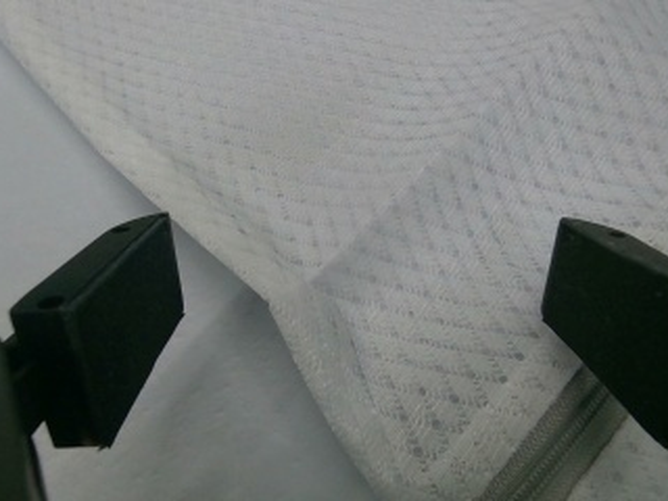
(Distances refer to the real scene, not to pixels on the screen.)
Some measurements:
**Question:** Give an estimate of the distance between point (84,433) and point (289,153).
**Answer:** About 4.5 inches.

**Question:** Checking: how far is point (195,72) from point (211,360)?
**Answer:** It comes to 4.5 inches.

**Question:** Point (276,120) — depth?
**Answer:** 6.6 inches or so.

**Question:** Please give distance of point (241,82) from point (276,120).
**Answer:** Approximately 0.9 inches.

